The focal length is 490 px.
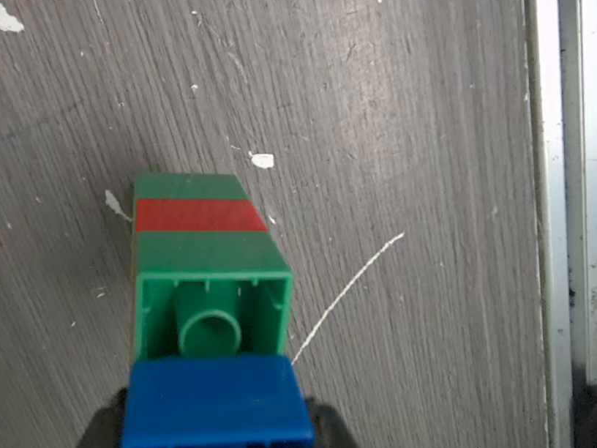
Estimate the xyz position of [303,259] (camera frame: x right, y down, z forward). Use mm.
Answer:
(0, 13, 221)

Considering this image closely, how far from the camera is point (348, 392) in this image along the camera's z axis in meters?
0.256

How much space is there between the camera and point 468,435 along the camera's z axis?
291mm

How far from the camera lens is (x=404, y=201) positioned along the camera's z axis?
22.5 cm

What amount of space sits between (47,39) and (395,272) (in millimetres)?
173

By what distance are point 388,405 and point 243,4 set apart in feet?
0.636

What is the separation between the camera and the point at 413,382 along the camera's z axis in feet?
0.873

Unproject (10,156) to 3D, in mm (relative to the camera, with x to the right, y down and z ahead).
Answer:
(-107, -23, 165)

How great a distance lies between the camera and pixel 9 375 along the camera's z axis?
199 mm

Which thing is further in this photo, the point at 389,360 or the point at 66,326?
the point at 389,360

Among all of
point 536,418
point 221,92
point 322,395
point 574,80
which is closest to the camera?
point 221,92

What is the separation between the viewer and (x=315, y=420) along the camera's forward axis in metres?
0.090

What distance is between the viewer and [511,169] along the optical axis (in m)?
0.235

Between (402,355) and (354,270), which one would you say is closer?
(354,270)

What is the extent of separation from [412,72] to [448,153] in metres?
0.038

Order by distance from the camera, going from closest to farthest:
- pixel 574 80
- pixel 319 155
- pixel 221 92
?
pixel 221 92, pixel 319 155, pixel 574 80

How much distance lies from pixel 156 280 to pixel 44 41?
0.106 meters

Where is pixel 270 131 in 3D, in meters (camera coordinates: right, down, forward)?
(-0.012, -0.035, 0.193)

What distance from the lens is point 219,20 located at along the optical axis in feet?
0.561

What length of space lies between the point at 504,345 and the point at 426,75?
13.8cm

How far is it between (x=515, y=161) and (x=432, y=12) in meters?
0.075

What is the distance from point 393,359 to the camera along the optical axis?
257 mm

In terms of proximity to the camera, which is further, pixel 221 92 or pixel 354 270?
pixel 354 270
